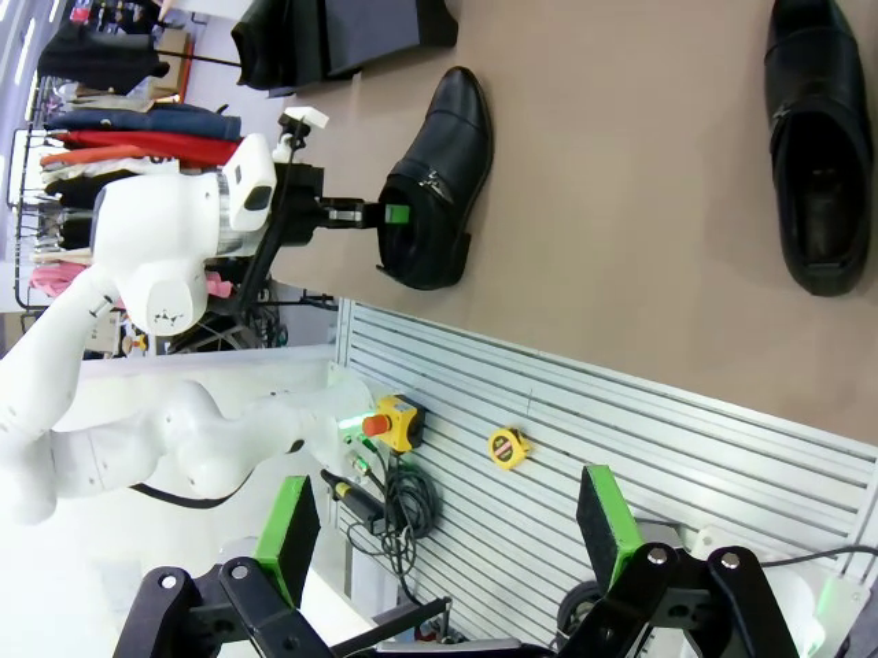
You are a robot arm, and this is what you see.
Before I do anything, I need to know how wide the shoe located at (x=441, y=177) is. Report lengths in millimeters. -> For the shoe located at (x=441, y=177), the width is 102 millimeters.
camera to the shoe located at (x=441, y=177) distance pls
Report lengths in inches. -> Along the camera's viewing axis, the shoe located at (x=441, y=177) is 20.8 inches out.
